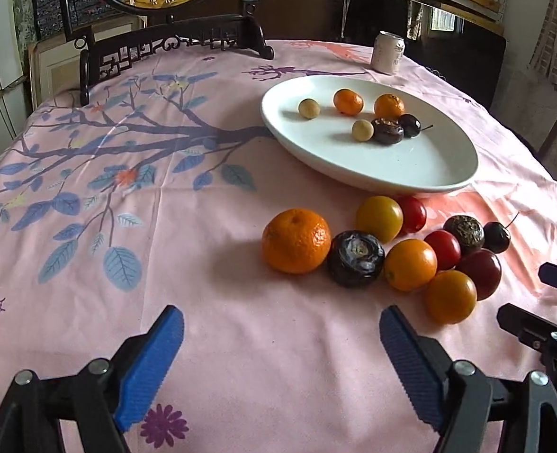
the point at 39,207 z-depth ... 0.22 m
d_depth(the point at 140,74, the point at 392,405) ... 0.31 m
sensor-to-point at 231,360 distance ... 0.15 m
true distance the point at 419,394 to the point at 392,405 ... 0.08 m
